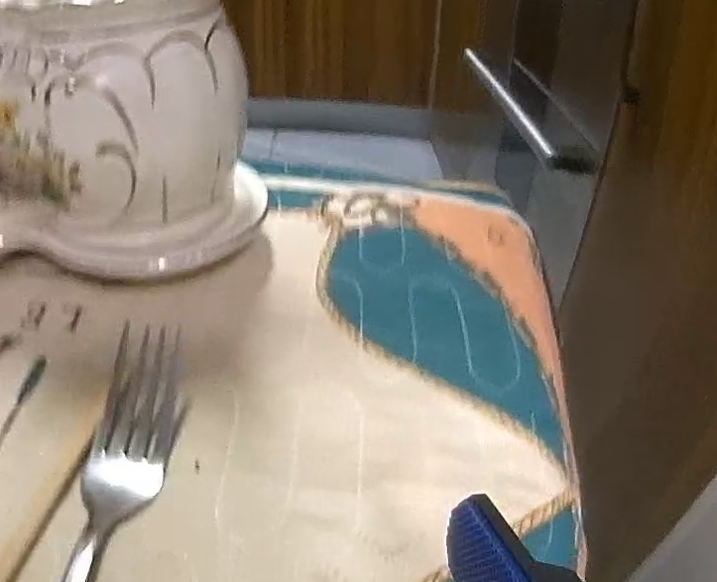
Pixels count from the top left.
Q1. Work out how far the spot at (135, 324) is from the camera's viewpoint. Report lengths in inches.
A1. The z-distance from the camera to the spot at (135, 324) is 8.4 inches.

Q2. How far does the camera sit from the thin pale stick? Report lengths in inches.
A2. The range from the camera to the thin pale stick is 5.3 inches.

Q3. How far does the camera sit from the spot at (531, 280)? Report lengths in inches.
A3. The camera sees the spot at (531, 280) at a depth of 10.4 inches.

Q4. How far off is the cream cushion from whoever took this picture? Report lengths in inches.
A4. I don't see any cream cushion in this image.

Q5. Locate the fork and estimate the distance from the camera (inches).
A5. (123, 485), 6.1 inches

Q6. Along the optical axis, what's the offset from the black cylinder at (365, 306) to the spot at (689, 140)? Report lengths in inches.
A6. I can't answer that: there isn't a black cylinder in the photo.

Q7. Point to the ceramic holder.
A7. (43, 107)

